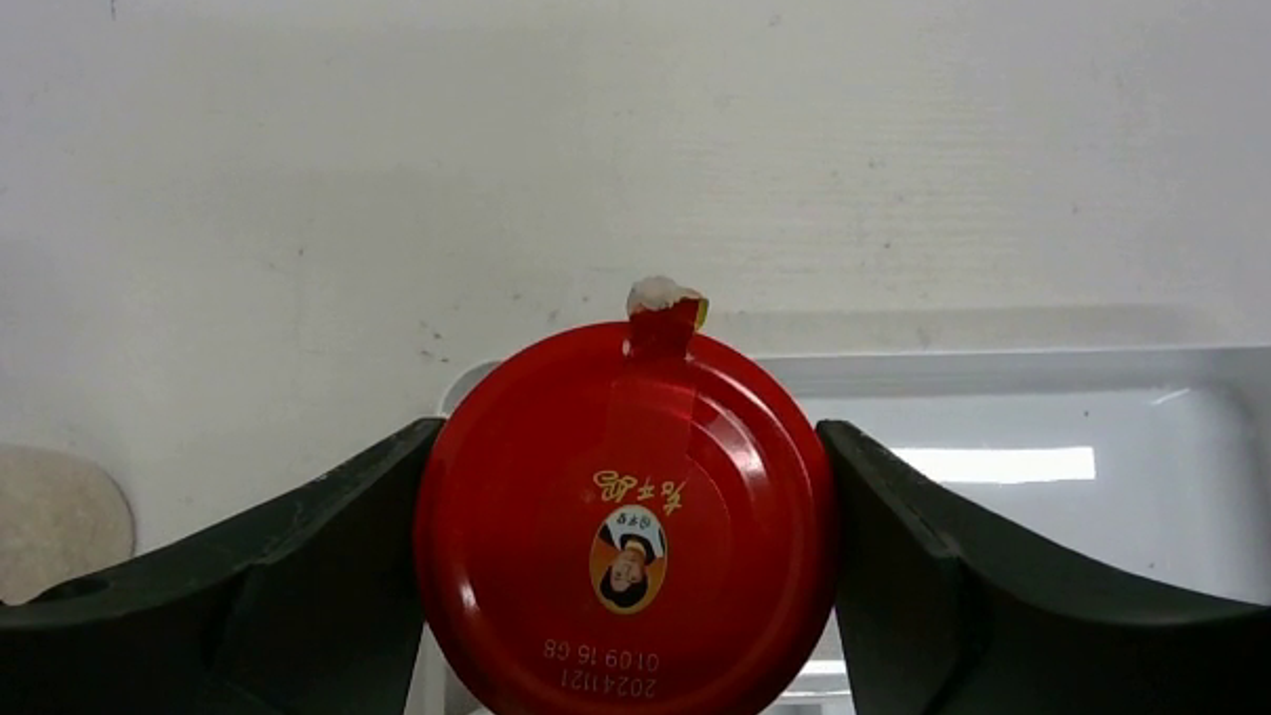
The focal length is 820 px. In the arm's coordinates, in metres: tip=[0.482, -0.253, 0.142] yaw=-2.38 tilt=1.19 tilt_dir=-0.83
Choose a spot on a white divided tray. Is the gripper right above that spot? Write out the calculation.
White divided tray: pixel (1185, 467)
Spot straight below the gripper: (632, 439)
Error right in the image ≈ 0.188 m
Error up in the image ≈ 0.015 m (measured parallel to the ground, though from here the point appears below the landing spot)
Image right, in the arm's axes = (cos(yaw), sin(yaw)) = (cos(-2.38), sin(-2.38)) = (-0.724, -0.690)
Image up, in the arm's axes = (-sin(yaw), cos(yaw)) = (0.690, -0.724)
Move = error right × image right + error up × image up = 0.188 × (-0.724, -0.690) + 0.015 × (0.690, -0.724) = (-0.126, -0.141) m
Goal = tip + move = (0.482, -0.253) + (-0.126, -0.141) = (0.356, -0.394) m
Length of the move = √((-0.126)² + (-0.141)²) = 0.189 m
Lined up (within 0.02 m)? 0.189 ≥ 0.02, so no
